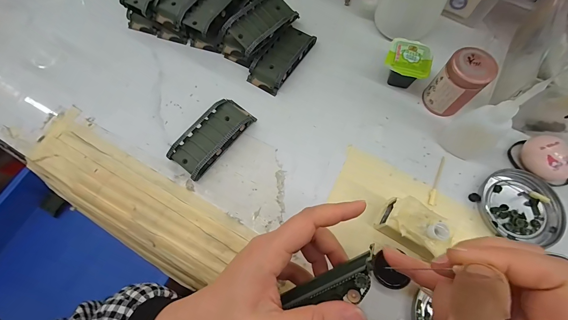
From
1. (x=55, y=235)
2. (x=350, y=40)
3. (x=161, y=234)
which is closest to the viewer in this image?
(x=161, y=234)

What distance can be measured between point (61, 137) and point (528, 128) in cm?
53.5

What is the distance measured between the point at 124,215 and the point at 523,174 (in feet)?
1.375

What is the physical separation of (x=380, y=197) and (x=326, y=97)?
0.445ft

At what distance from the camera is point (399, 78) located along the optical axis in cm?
32.9

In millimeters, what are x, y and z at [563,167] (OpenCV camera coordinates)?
(283, 7, 276)

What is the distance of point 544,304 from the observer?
118mm

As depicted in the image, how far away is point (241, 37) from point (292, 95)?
89 millimetres

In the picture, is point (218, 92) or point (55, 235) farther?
point (55, 235)

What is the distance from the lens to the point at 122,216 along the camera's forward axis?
0.278 meters

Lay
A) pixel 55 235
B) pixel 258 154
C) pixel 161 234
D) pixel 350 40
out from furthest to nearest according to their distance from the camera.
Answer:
pixel 55 235, pixel 350 40, pixel 258 154, pixel 161 234

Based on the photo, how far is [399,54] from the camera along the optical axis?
0.307 metres

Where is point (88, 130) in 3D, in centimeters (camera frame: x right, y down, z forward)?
(-22.6, -3.5, 31.6)

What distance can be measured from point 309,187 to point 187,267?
0.471 ft

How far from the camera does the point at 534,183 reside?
0.289m

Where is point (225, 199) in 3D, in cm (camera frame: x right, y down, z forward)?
(-6.2, 4.2, 28.9)

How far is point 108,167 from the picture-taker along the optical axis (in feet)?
0.975

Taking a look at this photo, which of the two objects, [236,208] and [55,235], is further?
[55,235]

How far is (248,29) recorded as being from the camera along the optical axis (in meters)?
0.324

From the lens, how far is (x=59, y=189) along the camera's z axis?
0.300 meters

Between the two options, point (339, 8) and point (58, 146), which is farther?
point (339, 8)

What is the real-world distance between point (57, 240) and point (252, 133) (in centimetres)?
59.1

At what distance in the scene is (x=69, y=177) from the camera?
29.5 cm
